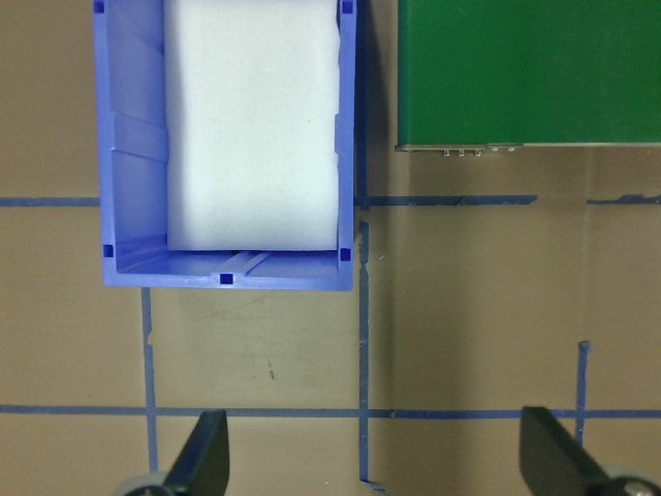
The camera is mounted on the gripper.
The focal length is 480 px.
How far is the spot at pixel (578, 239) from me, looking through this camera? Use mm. ~512 mm
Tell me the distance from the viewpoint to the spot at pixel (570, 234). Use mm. ~512 mm
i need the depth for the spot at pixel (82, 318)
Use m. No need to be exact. ~0.54 m
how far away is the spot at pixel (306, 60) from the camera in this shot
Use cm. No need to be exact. ~47 cm
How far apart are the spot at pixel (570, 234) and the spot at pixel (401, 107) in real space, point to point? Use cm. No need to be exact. ~23 cm
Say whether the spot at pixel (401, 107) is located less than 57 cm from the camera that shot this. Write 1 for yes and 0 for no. 1
